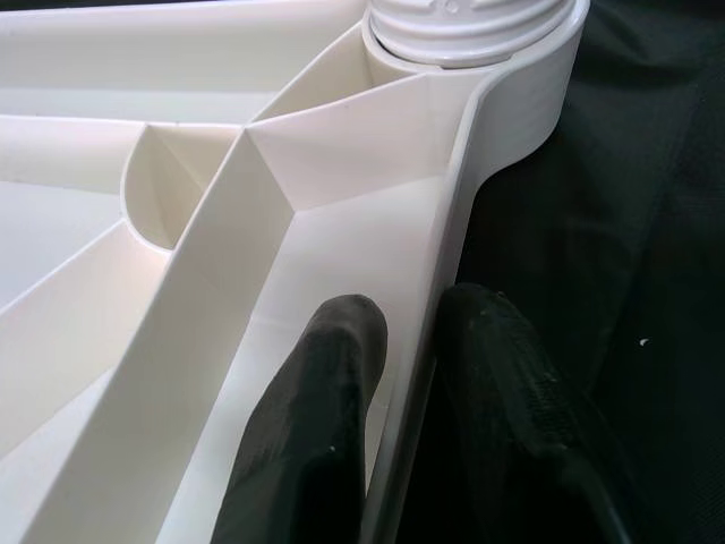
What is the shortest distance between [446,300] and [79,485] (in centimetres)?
8.4

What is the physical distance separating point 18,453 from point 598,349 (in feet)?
0.530

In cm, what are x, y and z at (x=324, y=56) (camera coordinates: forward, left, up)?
(15.5, 1.4, 7.3)

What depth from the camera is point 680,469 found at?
90mm

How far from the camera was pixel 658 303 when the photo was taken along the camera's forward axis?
0.110 metres

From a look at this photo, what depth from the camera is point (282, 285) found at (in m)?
0.146

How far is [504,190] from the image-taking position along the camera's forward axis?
140mm

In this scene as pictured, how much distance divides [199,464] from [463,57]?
0.412ft

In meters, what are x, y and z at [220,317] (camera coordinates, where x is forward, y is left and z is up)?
(0.131, 0.041, -0.013)

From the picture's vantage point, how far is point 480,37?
11.5cm

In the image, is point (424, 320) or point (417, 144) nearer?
point (424, 320)

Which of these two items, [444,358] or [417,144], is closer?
[444,358]

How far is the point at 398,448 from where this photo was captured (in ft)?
0.253

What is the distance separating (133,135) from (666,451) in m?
0.173

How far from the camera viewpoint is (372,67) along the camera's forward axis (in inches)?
5.77

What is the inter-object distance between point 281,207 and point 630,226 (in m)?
0.107

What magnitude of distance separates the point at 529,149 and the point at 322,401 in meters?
0.114

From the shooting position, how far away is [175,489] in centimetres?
11.7

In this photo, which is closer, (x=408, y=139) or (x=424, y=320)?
(x=424, y=320)

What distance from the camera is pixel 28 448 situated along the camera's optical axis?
13.5cm

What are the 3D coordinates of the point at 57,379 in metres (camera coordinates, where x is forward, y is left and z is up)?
(0.137, 0.092, -0.032)
